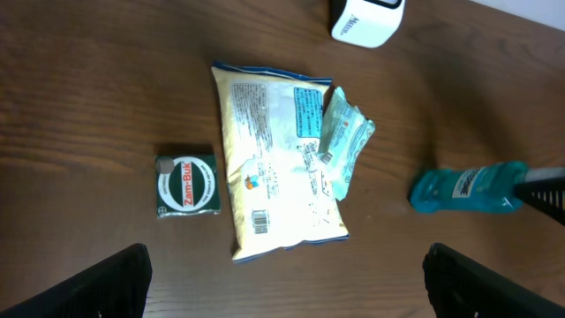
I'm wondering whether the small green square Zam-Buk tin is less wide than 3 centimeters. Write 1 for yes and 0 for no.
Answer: 0
